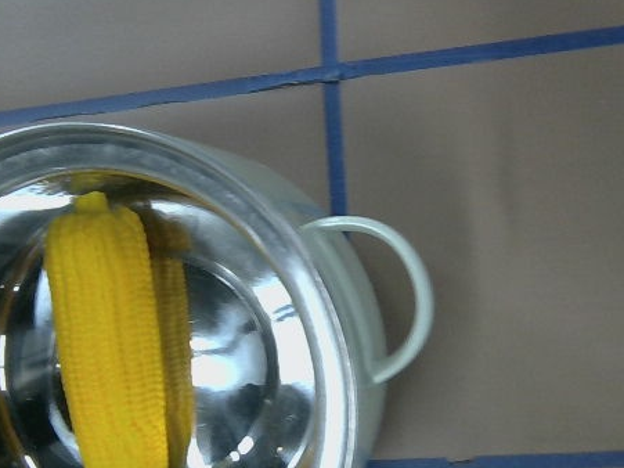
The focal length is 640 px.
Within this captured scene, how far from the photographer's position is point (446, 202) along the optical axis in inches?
14.72

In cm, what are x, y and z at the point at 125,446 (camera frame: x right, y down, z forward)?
(-9.3, 10.5, 31.4)

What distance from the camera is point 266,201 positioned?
25.6cm

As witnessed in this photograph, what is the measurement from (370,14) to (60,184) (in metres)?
0.201

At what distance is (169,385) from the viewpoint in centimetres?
34.3

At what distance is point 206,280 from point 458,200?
0.151 m

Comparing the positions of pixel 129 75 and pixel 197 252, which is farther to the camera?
pixel 129 75

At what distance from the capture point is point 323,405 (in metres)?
0.255

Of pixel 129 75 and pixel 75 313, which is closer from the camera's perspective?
pixel 75 313

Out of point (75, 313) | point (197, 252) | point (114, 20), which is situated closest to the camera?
point (75, 313)

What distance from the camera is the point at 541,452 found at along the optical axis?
36.3cm

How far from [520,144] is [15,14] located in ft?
1.067

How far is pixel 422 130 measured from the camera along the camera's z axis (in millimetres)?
377

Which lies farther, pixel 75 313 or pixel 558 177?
pixel 558 177

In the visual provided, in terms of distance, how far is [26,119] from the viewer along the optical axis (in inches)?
16.52

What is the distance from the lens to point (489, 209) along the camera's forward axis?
370mm

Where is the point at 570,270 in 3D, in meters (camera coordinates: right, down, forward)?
(0.146, 0.021, 0.362)

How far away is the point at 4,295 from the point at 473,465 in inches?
11.10

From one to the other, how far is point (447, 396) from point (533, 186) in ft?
0.430

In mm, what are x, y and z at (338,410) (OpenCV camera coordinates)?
(10, 70, 253)

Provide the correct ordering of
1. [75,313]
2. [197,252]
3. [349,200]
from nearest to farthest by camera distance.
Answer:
[75,313], [197,252], [349,200]

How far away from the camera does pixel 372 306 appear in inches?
11.30

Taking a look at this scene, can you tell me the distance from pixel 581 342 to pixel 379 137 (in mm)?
165
